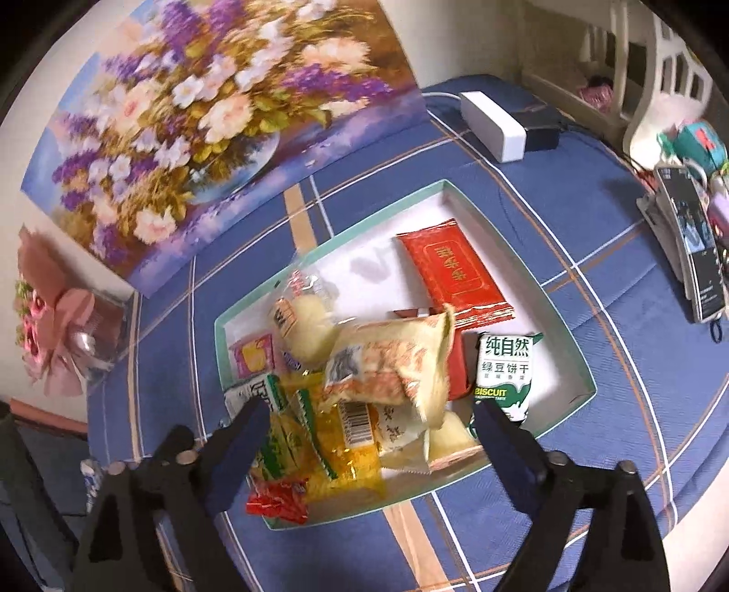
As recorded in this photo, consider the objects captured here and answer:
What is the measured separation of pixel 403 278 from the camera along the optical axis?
0.827 feet

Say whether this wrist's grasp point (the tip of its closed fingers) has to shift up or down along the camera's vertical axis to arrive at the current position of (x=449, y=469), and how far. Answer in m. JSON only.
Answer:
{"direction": "down", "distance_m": 0.073}

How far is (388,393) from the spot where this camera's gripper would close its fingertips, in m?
0.014

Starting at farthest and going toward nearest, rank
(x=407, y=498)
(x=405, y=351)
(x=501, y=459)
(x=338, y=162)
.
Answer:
(x=338, y=162), (x=407, y=498), (x=405, y=351), (x=501, y=459)

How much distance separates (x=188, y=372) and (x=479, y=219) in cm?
39.1

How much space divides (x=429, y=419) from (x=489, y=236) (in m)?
0.174

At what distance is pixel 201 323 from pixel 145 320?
214 mm

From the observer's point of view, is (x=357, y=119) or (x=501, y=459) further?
(x=357, y=119)

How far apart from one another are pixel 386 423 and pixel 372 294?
0.390 ft

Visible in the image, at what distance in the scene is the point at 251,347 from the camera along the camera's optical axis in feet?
0.805

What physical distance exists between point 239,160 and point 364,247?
0.223 m

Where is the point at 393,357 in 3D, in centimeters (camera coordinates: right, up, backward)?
(1.2, -1.7, -13.0)

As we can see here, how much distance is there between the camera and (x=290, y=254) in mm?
314

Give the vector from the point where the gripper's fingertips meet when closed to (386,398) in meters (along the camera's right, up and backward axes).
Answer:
(0.008, -0.005, -0.014)

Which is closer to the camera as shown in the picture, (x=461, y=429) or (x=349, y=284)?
(x=461, y=429)

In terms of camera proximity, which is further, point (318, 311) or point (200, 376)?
point (200, 376)

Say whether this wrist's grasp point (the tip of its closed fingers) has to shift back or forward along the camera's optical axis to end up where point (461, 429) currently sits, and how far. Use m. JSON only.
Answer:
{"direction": "forward", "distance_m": 0.043}

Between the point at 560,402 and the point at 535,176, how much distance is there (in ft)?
0.774

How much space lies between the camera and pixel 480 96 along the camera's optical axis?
245 mm

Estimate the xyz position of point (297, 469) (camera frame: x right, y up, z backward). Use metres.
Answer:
(-0.048, -0.099, -0.163)

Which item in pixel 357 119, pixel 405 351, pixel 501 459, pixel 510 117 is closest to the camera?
pixel 501 459

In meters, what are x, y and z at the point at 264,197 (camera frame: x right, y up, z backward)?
(-0.153, 0.179, -0.361)

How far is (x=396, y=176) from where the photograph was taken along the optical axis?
0.981 ft

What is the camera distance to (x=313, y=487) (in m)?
0.170

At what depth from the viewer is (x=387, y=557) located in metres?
0.175

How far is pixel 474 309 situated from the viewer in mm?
189

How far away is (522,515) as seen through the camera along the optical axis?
15.4 centimetres
